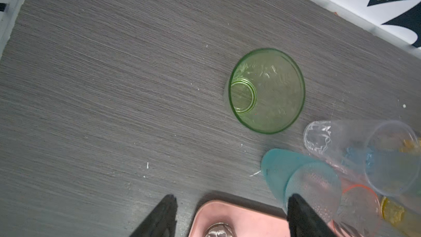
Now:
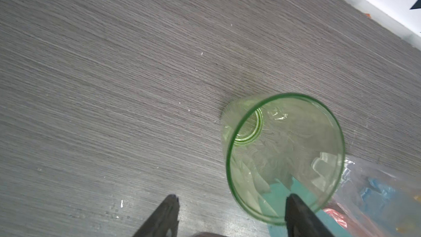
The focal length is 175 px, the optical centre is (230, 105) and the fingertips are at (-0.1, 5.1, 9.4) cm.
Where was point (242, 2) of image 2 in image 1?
[235, 7]
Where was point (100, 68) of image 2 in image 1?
[132, 59]
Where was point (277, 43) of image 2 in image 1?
[264, 36]
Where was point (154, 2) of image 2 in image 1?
[171, 10]
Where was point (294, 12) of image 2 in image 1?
[275, 13]
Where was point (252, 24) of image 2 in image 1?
[244, 23]
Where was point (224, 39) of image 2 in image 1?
[223, 34]
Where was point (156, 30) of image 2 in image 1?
[173, 29]
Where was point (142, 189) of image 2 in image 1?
[163, 153]
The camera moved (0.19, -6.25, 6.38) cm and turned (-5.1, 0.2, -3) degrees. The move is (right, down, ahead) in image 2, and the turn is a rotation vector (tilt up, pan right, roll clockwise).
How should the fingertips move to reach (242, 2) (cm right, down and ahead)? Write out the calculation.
Same point in image 1: (235, 7)
Lens distortion: small, but non-square pixels can throw off triangulation
Depth ≈ 24.0 cm
Right of the camera ≈ 1.5 cm
Down from the camera ≈ -13.2 cm
Offset = (right, down, depth) - fingertips = (1.5, -13.2, 24.0) - (-0.1, 5.1, 9.4) = (1.6, -18.3, 14.6) cm
Between the fingers? no
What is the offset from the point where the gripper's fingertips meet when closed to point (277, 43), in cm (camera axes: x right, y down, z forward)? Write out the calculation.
Same point in image 1: (264, 36)
Lens distortion: small, but non-square pixels can throw off triangulation
Depth ≈ 25.3 cm
Right of the camera ≈ 6.8 cm
Down from the camera ≈ -8.4 cm
Offset = (right, down, depth) - fingertips = (6.8, -8.4, 25.3) - (-0.1, 5.1, 9.4) = (6.9, -13.5, 15.9) cm
Between the fingers? no
